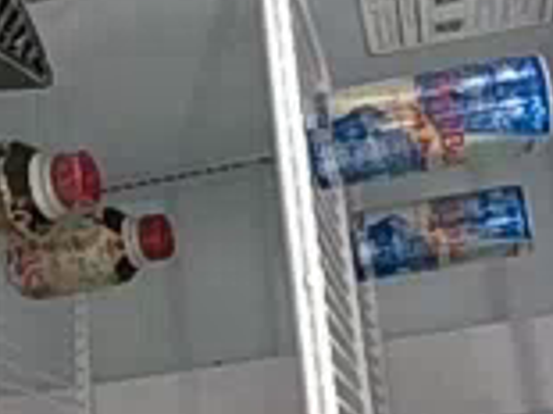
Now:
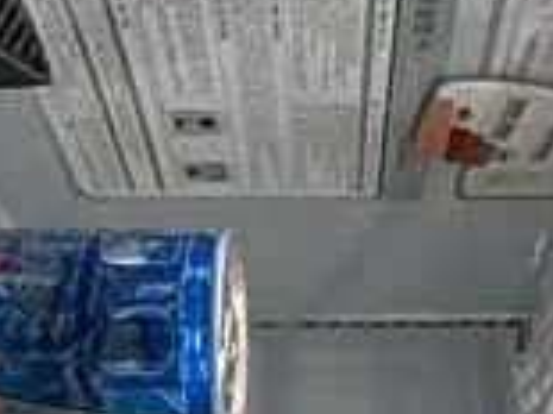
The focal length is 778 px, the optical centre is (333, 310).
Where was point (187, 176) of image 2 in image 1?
[436, 31]
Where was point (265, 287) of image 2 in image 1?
hidden
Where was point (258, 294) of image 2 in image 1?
hidden
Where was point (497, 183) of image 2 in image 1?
out of view
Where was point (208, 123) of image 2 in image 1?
out of view
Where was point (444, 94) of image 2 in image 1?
out of view
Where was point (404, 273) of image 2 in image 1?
out of view
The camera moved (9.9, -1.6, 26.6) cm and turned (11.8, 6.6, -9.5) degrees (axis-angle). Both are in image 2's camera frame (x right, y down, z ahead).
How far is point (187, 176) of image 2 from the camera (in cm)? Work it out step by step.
Match in image 1: (436, 31)
Lens distortion: small
With the camera's turn undone = (436, 31) rotated by (-11.8, -6.6, 9.5) degrees = (372, 215)
Shift in x = 372 - 187 = 185 px
Pixels from centre = 372 - 333 = 39 px
Depth = (focal length * move right - pixels from centre * move ahead) / shift = (778 * 9.9 - 39 * 26.6) / 185 = (7702.2 - 1037.4) / 185 = 6664.8 / 185 = 36.0 cm
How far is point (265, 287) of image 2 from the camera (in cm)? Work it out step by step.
Match in image 1: hidden, so can't triangulate
Depth ≈ 45.0 cm
